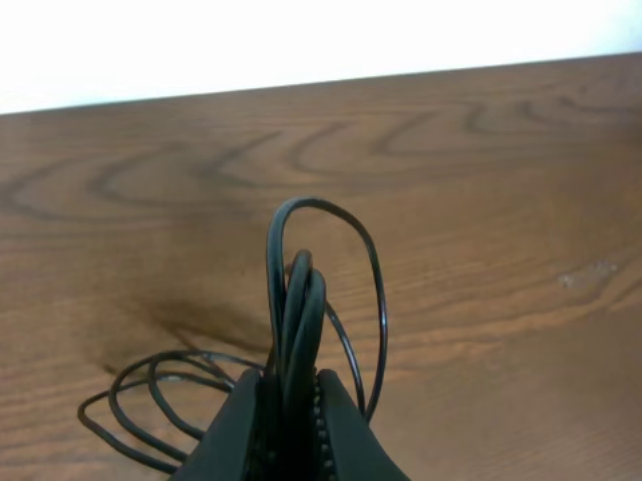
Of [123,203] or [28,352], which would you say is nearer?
[28,352]

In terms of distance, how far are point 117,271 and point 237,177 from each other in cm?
15.4

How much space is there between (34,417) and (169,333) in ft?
0.392

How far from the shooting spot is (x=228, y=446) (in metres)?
0.061

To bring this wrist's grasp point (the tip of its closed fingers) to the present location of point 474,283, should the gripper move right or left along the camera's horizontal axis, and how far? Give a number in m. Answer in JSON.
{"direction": "right", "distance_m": 0.168}

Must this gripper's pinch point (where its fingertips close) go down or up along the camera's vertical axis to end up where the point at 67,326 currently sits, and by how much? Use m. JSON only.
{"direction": "down", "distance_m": 0.040}

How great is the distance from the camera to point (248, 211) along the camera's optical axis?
17.37 inches

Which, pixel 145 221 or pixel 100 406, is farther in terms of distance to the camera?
pixel 145 221

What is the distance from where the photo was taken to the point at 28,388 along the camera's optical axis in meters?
0.332

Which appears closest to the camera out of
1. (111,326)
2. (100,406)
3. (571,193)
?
(100,406)

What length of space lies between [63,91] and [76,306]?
0.728 feet

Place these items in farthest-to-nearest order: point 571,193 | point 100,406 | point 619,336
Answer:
point 571,193 → point 619,336 → point 100,406

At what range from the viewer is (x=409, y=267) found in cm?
46.0

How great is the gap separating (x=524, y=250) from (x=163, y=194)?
39.8 centimetres

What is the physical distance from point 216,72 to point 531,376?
45.4 centimetres

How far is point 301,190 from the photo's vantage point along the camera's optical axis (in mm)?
466

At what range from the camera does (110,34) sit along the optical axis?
38.3cm

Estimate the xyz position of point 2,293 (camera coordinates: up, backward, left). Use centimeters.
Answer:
(-4.6, -35.4, 27.5)

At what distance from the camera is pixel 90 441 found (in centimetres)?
32.8

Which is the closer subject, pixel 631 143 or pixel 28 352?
pixel 28 352

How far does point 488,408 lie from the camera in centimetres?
41.9

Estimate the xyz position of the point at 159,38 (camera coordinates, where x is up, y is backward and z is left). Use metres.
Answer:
(0.194, -0.405, 0.155)

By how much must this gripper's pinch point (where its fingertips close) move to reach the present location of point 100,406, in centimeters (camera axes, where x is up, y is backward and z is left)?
(-10.2, -24.4, 17.1)

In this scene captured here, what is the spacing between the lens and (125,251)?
394 mm

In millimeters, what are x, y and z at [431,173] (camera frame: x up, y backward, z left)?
(79, -518, -128)

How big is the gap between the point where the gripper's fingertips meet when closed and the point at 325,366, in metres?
0.313

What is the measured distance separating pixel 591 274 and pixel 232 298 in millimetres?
405
